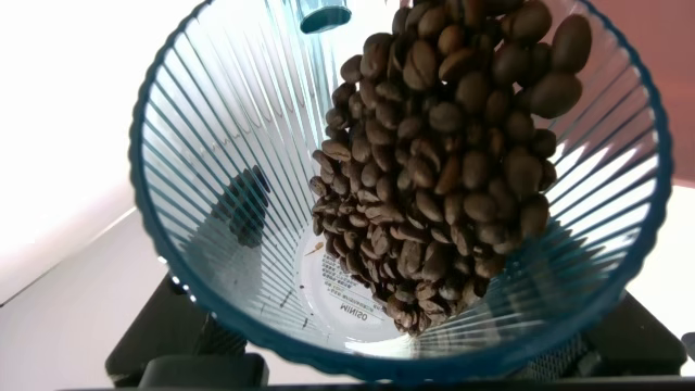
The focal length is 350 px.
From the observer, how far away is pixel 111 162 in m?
0.464

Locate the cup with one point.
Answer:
(277, 179)

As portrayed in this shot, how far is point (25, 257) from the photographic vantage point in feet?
1.606

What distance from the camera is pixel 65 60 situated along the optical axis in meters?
0.338

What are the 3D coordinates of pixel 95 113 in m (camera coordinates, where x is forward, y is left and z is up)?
(0.398, 0.282, 0.092)

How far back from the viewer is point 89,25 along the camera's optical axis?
12.96 inches

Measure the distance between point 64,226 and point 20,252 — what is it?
6.1 cm

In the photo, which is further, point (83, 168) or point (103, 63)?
point (83, 168)

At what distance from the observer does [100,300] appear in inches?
19.43

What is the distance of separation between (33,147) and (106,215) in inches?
6.65

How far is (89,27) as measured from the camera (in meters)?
0.330

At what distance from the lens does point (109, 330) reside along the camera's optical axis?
1.538 feet

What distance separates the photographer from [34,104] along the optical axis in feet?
1.164

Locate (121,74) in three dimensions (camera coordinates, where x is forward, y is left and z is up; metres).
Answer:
(0.379, 0.239, 0.131)

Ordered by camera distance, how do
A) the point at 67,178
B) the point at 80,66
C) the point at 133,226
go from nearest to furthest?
the point at 80,66, the point at 67,178, the point at 133,226

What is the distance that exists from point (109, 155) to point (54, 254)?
0.199m

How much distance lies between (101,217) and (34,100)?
0.742ft

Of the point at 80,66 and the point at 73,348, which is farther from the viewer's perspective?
the point at 73,348
